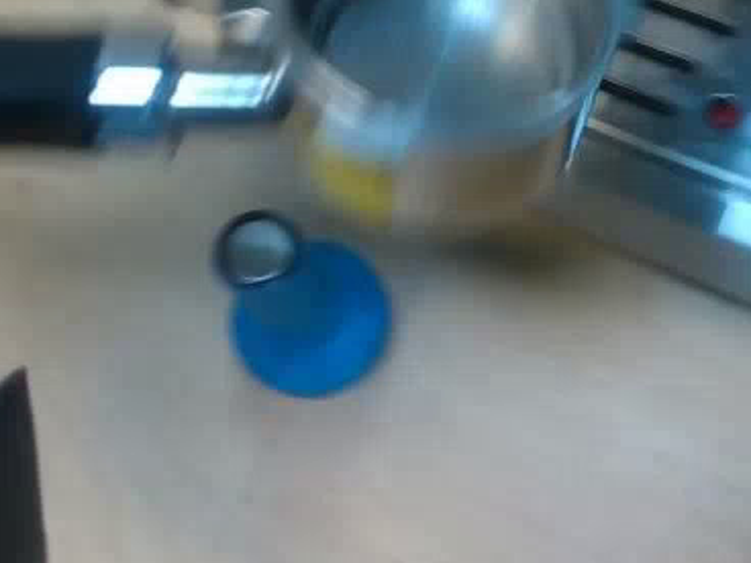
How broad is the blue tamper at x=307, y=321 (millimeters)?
About 48 millimeters.
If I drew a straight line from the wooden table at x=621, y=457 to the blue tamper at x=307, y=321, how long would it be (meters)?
About 0.102 meters.
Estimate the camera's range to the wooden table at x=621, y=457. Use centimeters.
About 37.2 centimeters.
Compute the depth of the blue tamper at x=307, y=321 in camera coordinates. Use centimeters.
About 36.1 centimeters.
